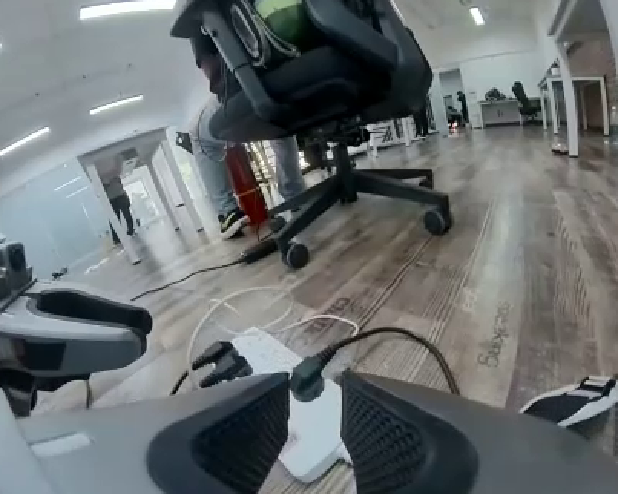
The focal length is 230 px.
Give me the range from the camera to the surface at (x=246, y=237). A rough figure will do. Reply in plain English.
The depth of the surface at (x=246, y=237) is 1.02 metres.
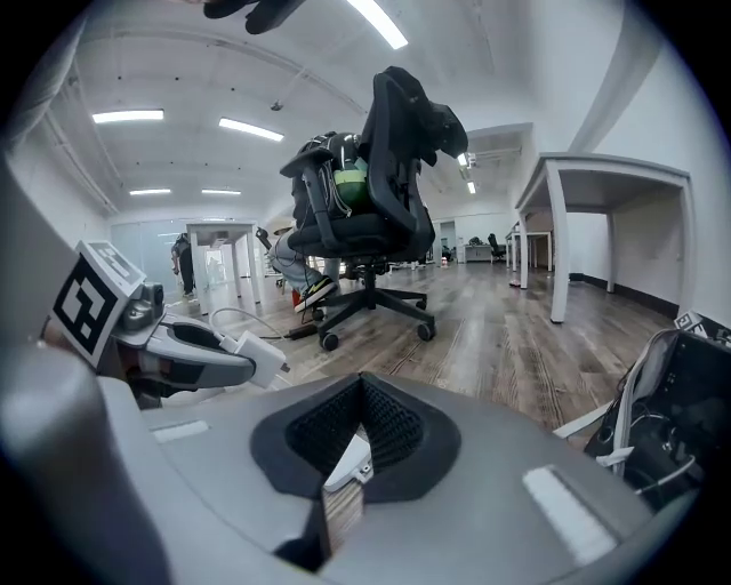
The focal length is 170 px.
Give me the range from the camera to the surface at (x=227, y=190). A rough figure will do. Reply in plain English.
The depth of the surface at (x=227, y=190) is 4.03 metres.
